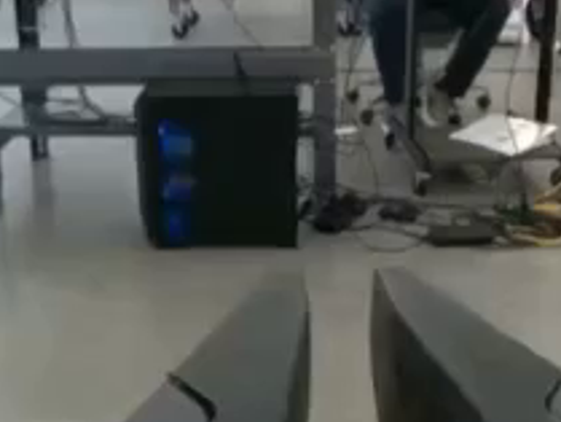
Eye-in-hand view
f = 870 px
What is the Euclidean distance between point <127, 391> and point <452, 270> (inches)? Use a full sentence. Between point <127, 391> and point <452, 270>, the distance is 44.3 inches.
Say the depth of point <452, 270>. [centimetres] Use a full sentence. The depth of point <452, 270> is 275.5 centimetres.
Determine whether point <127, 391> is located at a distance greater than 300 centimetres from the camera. No.
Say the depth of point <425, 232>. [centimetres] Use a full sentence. The distance from the camera to point <425, 232> is 301.1 centimetres.
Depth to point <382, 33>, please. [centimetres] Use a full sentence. Measured from the camera, point <382, 33> is 309.2 centimetres away.
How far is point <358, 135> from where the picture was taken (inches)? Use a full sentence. Measured from the camera, point <358, 135> is 139.8 inches away.
